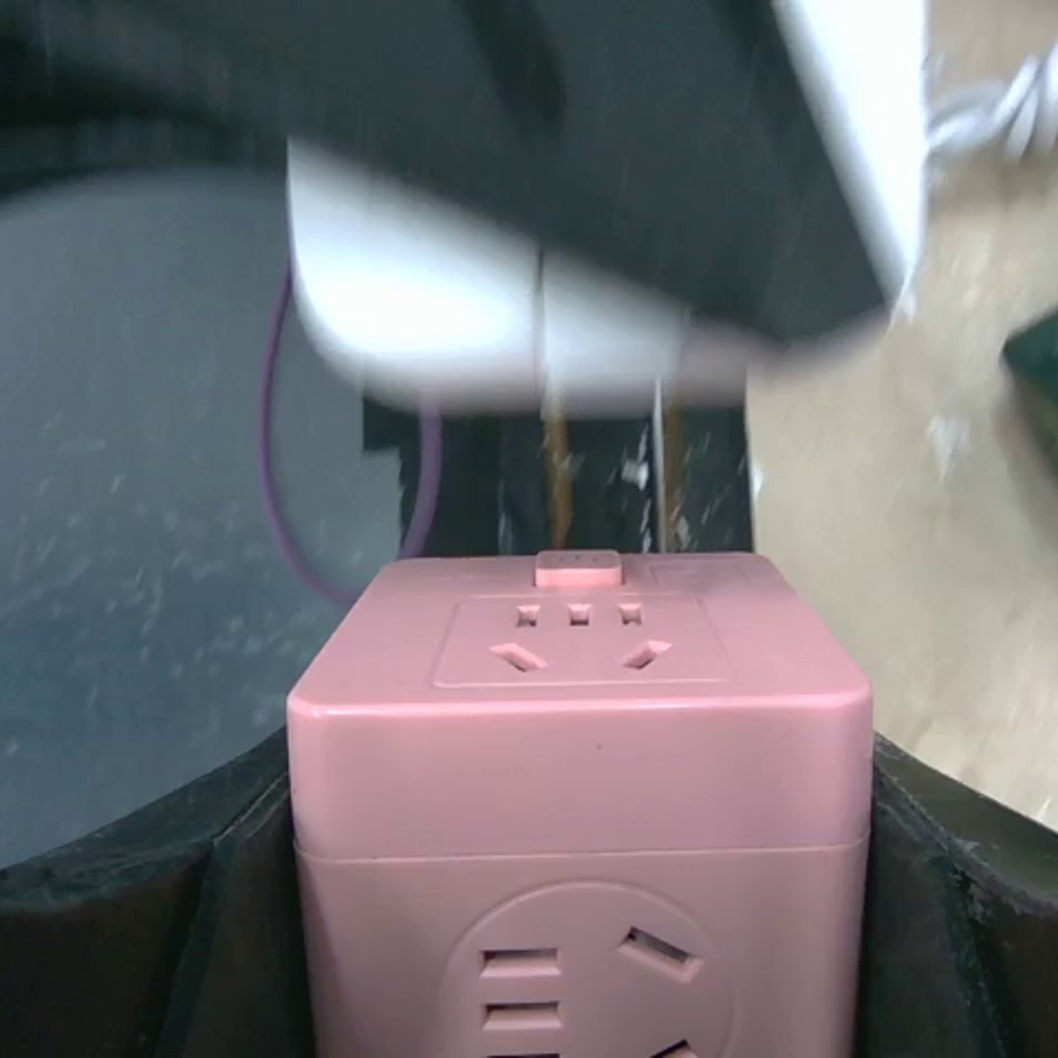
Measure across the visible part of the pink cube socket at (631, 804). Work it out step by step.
Actual span ≈ 5.7 cm
Edges: (294, 804), (869, 804)
Span in pixels = 869 − 294 = 575 px
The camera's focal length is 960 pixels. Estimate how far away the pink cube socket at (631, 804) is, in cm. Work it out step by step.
Distance from the camera = focal length × actual span ÷ span in pixels = 960 × 5.7 ÷ 575 = 9.5 cm
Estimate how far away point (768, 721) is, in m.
0.09
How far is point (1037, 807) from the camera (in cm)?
30.9
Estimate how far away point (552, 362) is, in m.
0.10
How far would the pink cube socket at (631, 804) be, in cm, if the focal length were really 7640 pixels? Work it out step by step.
Distance from the camera = focal length × actual span ÷ span in pixels = 7640 × 5.7 ÷ 575 = 75.7 cm
